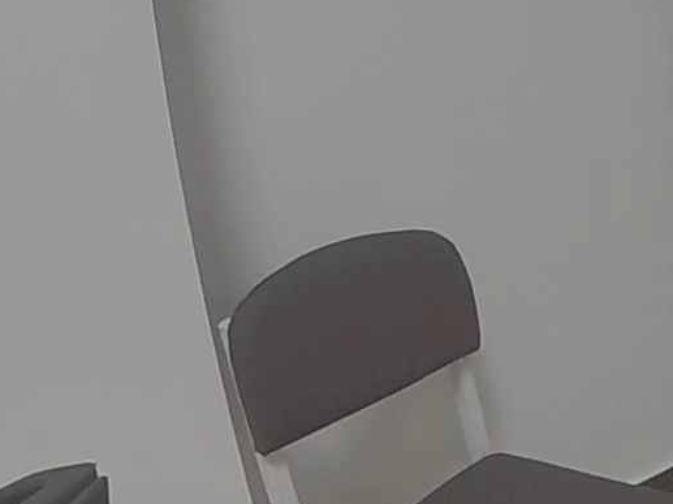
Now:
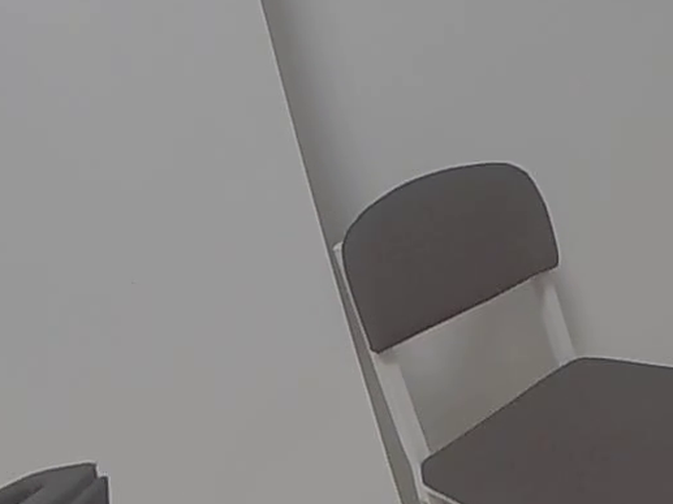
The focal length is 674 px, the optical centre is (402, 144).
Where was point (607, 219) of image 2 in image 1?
[534, 292]
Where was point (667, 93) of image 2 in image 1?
[610, 158]
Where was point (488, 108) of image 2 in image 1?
[415, 162]
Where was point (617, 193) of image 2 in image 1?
[548, 264]
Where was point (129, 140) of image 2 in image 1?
out of view
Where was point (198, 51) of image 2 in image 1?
[75, 77]
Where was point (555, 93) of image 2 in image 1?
[490, 150]
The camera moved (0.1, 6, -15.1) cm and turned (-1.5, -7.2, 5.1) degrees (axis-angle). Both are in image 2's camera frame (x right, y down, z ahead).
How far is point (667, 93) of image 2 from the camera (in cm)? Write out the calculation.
In image 1: (610, 158)
Lens distortion: too large to triangulate
Depth by eye ≈ 135.0 cm
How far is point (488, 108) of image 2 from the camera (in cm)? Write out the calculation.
In image 1: (415, 162)
Lens distortion: small
Corrected for the turn = (415, 162) rotated by (1.5, 7.2, -5.1) degrees = (501, 139)
Parallax in y = 139 - 108 = 31 px
Pixels from centre = 139 - 144 = -5 px
Depth = (focal length × move down - pixels from centre × move ahead) / parallax = (674 × 6 - (-5) × (-15.1)) / 31 = (4044 - 75.5) / 31 = 3968.5 / 31 = 128.0 cm
